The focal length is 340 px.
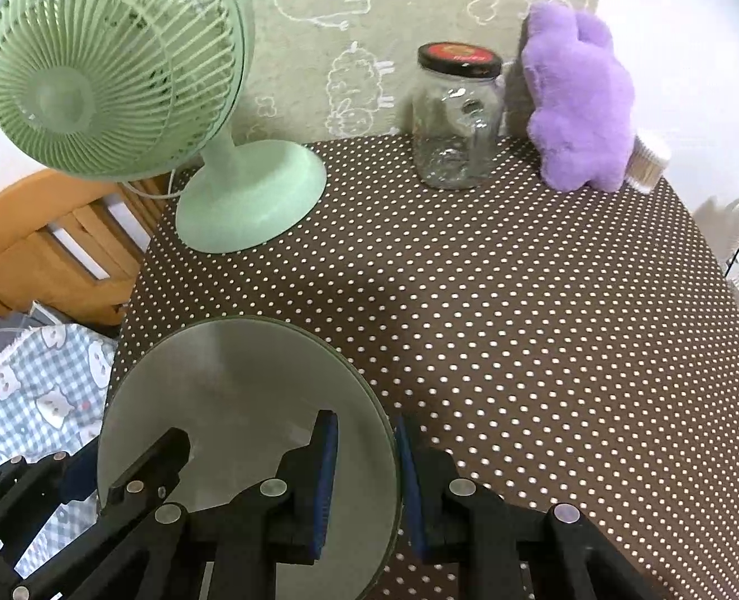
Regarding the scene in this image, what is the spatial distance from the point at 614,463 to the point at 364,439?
8.09 inches

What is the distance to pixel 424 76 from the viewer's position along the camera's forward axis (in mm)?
238

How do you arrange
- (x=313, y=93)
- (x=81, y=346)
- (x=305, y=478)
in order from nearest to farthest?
(x=305, y=478) < (x=313, y=93) < (x=81, y=346)

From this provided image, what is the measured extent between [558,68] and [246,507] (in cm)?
39.2

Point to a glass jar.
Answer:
[457,126]

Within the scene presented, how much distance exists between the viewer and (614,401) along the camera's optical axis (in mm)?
204

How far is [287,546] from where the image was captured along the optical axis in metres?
0.06

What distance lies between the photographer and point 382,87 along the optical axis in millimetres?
341

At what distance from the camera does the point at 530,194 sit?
1.051 feet

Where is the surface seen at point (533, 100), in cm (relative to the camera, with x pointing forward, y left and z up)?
(29.2, -17.3, 21.8)

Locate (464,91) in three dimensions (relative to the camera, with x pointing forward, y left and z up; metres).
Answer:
(0.230, -0.075, 0.167)

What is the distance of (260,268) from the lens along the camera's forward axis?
28.9 centimetres

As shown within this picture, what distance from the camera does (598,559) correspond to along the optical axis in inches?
1.77

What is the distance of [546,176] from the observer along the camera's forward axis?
1.047 feet

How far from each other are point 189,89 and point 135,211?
0.34 metres

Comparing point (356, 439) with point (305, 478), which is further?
point (356, 439)

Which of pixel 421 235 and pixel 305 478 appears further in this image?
pixel 421 235

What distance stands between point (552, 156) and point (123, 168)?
1.245 feet
